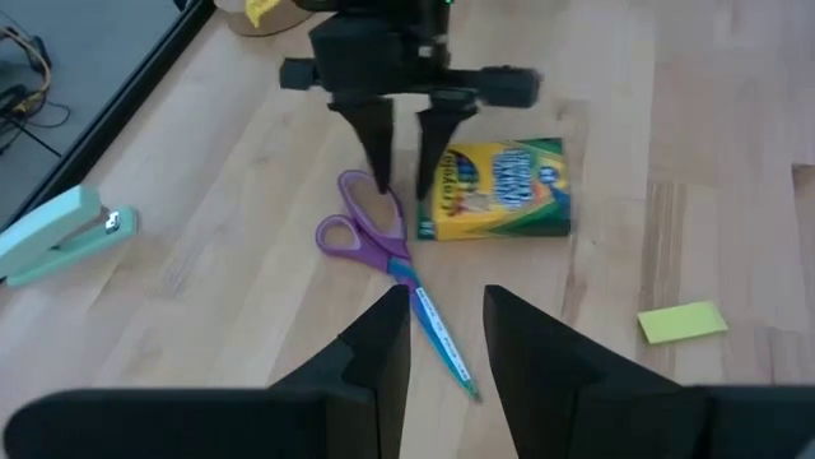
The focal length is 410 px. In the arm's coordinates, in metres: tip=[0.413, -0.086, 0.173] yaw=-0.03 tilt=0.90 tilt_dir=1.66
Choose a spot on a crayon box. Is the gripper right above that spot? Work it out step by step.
Crayon box: at (499, 193)
Where the gripper would land: (468, 407)
Error right in the image: about 0.033 m
Error up in the image: about 0.140 m
Image right, in the arm's axes = (cos(yaw), sin(yaw)) = (cos(-0.03), sin(-0.03)) = (1.000, -0.030)
Image up, in the arm's axes = (-sin(yaw), cos(yaw)) = (0.030, 1.000)
Move = error right * image right + error up * image up = 0.033 * (1.000, -0.030) + 0.140 * (0.030, 1.000) = (0.037, 0.139) m
Goal = tip + move = (0.413, -0.086) + (0.037, 0.139) = (0.450, 0.053) m
Distance to move = sqrt(0.037^2 + 0.139^2) = 0.144 m
Lined up (within 0.02 m)? 0.144 >= 0.02, so no
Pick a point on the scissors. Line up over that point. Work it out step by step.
Scissors: at (377, 247)
Where the gripper would land: (468, 407)
Error right in the image: about -0.062 m
Error up in the image: about 0.116 m
Image right, in the arm's axes = (cos(yaw), sin(yaw)) = (cos(-0.03), sin(-0.03)) = (1.000, -0.030)
Image up, in the arm's axes = (-sin(yaw), cos(yaw)) = (0.030, 1.000)
Move = error right * image right + error up * image up = -0.062 * (1.000, -0.030) + 0.116 * (0.030, 1.000) = (-0.059, 0.118) m
Goal = tip + move = (0.413, -0.086) + (-0.059, 0.118) = (0.354, 0.032) m
Distance to move = sqrt((-0.059)^2 + 0.118^2) = 0.132 m
Lined up already (within 0.02 m)? 0.132 >= 0.02, so no
